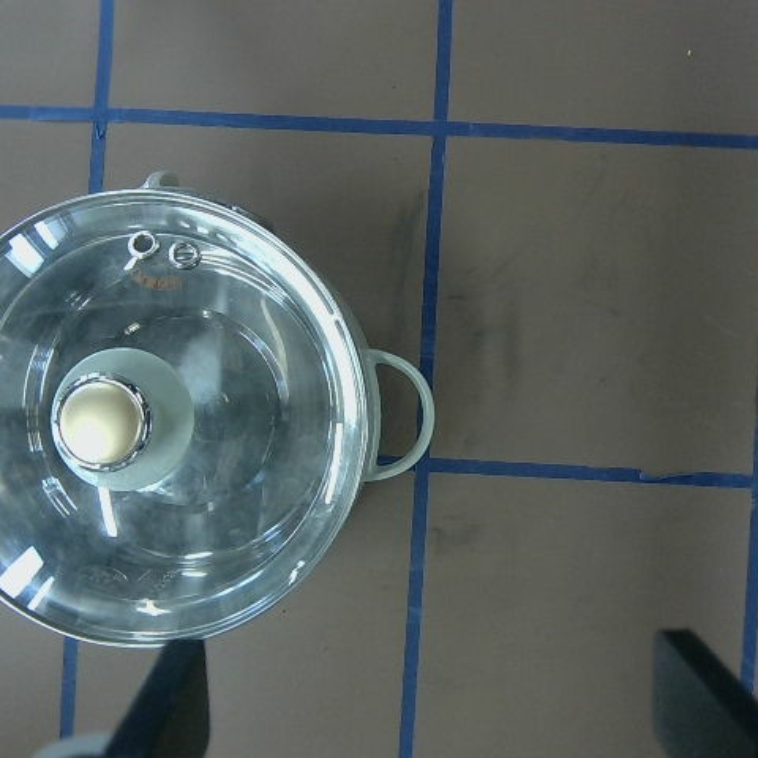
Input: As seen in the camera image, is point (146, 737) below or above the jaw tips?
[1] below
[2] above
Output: 1
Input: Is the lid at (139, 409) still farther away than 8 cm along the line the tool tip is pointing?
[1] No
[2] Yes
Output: 2
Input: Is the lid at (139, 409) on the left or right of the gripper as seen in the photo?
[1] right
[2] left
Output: 2
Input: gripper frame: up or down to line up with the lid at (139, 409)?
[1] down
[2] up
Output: 2
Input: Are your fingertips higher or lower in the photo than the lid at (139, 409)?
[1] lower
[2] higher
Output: 1
